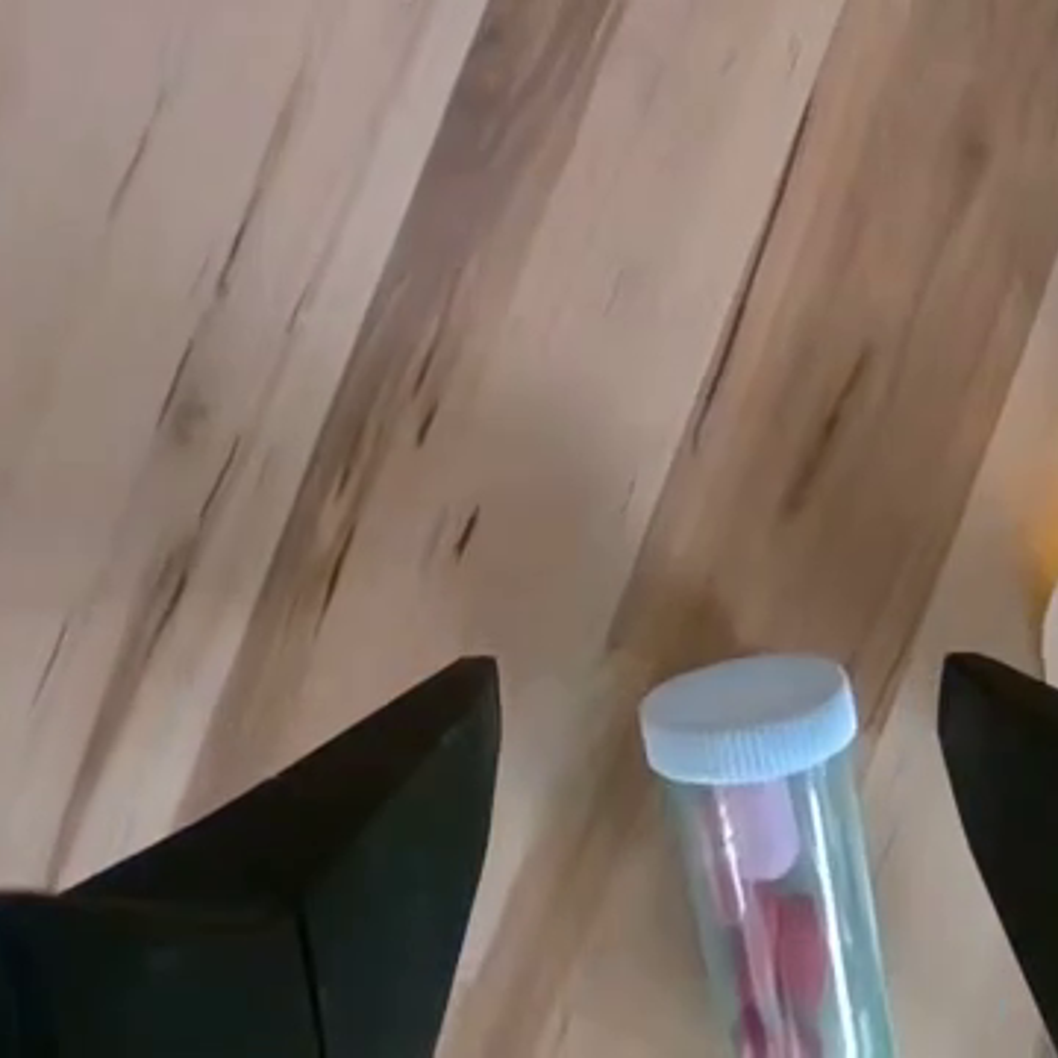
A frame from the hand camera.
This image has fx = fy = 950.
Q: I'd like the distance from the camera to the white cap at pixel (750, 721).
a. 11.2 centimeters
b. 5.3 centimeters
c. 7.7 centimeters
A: a
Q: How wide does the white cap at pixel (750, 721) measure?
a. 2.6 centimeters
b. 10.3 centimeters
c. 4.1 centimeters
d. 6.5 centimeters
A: a
